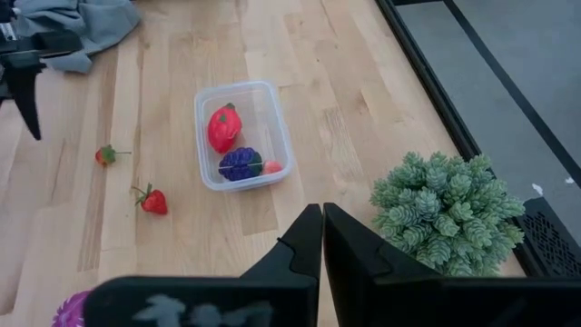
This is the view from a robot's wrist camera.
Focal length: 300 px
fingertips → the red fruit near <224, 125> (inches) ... 13.3
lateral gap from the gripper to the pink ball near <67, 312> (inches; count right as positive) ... -9.9
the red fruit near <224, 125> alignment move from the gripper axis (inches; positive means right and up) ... (-4.2, -1.6)
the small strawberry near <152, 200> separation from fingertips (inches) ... 13.4
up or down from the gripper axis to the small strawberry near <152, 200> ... down
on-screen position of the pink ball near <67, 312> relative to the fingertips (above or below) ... below
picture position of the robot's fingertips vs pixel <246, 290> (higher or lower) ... higher
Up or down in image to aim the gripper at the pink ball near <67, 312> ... down
